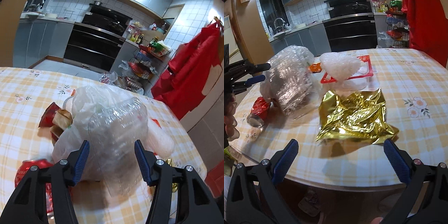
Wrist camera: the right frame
farther from viewpoint the red-rimmed tray located at <365, 69> vs the crumpled gold foil wrapper located at <355, 117>	the red-rimmed tray
the spot at pixel <418, 78> depth	236 mm
distance camera to the spot at pixel <350, 31>	1456 mm
farther item, the spot at pixel <302, 39> vs the spot at pixel <350, 105>	the spot at pixel <302, 39>
nearest to cam (the spot at pixel <278, 161>|the spot at pixel <424, 113>)	the spot at pixel <278, 161>
estimated depth of the spot at pixel <300, 129>	222 mm
